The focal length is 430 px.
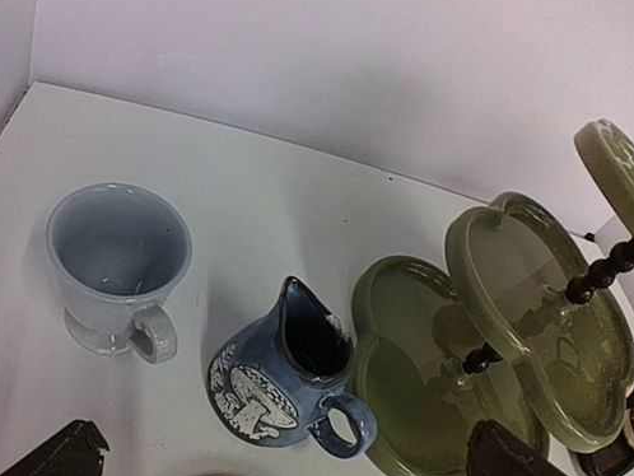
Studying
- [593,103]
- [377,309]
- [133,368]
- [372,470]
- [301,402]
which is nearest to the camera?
[301,402]

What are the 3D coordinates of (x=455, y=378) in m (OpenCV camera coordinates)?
(0.139, 0.140, 0.404)

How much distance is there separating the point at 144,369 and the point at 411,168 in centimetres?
47.5

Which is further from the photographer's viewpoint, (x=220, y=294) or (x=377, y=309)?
(x=377, y=309)

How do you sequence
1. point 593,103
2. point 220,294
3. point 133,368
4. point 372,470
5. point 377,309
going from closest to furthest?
point 133,368
point 372,470
point 220,294
point 377,309
point 593,103

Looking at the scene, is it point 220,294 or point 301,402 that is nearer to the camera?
point 301,402

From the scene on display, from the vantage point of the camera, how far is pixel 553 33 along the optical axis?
18.48 inches

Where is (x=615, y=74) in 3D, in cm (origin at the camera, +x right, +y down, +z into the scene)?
(46.0, -24.3, 52.2)

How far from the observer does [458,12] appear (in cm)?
44.3

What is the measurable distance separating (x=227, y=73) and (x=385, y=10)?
0.195 m

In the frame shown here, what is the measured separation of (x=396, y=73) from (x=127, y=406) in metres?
0.458

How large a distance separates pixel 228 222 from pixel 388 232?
0.201 m

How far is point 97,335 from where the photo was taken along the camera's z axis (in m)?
0.256

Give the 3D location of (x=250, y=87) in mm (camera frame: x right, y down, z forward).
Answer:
(-78, -179, 490)

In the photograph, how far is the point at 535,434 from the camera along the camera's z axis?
396 mm

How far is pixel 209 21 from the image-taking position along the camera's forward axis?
0.418 m

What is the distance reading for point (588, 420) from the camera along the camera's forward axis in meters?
0.250

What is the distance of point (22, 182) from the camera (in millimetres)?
325

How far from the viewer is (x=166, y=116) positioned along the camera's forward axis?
1.547 ft

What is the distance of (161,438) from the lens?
0.255 metres

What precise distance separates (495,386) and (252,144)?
15.44 inches

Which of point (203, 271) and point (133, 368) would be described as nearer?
point (133, 368)

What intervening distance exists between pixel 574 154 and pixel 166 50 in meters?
0.650
